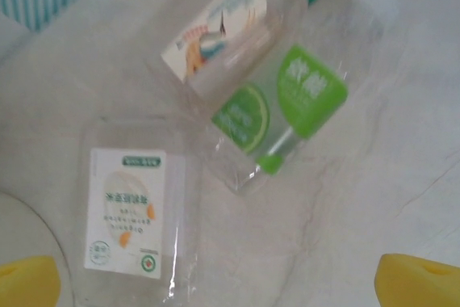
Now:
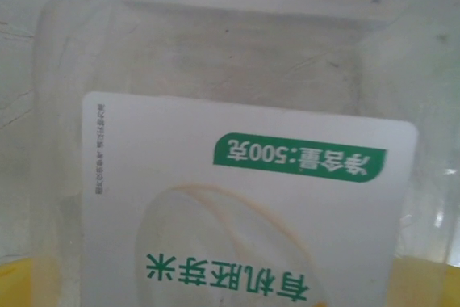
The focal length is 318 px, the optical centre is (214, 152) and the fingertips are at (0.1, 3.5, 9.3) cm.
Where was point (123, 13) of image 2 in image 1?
[103, 127]
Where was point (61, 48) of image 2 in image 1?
[88, 140]
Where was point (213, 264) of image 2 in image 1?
[123, 194]
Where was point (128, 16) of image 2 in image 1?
[107, 129]
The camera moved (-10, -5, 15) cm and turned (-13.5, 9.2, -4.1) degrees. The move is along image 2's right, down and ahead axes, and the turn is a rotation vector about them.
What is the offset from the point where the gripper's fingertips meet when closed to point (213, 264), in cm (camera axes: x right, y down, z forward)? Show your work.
In image 1: (123, 194)
Lens distortion: small
Corrected for the turn = (123, 194) rotated by (13.5, -9.2, 4.1) degrees = (64, 110)
Parallax in y = 110 - 264 = -154 px
Pixels from centre = 110 - 152 = -42 px
Depth = (focal length · move down - pixels from centre · move ahead) / parallax = (318 · (-5) - (-42) · 15) / (-154) = (-1590 - (-630)) / (-154) = -960 / (-154) = 6.2 cm
Right of the camera = (x - centre x) · depth / focal length = (213 - 214) · 6.2 / 318 = 0.0 cm
Down from the camera = (y - centre y) · depth / focal length = (264 - 152) · 6.2 / 318 = 2.2 cm
From the fingertips = (right, down, depth) - fingertips = (0.0, 2.2, 6.2) - (0.1, 3.5, 9.3) = (-0.1, -1.3, -3.1) cm
Between the fingers? no
